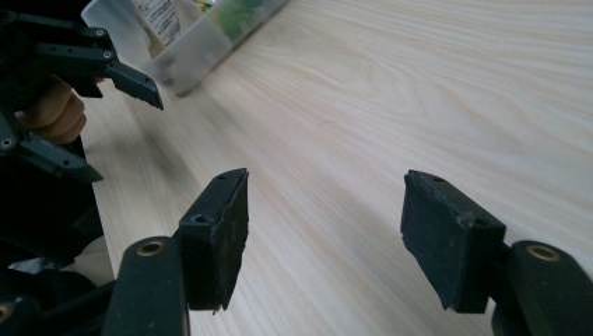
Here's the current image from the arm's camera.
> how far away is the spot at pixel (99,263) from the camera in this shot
It's roughly 0.367 m from the lens.
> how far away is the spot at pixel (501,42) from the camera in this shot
It's roughly 0.195 m from the lens.
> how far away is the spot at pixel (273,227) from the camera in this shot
It's roughly 0.194 m from the lens.
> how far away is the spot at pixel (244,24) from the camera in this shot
It's roughly 0.327 m from the lens.
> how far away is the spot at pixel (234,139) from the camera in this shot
It's roughly 0.258 m from the lens.
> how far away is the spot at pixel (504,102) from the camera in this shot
It's roughly 0.172 m from the lens.
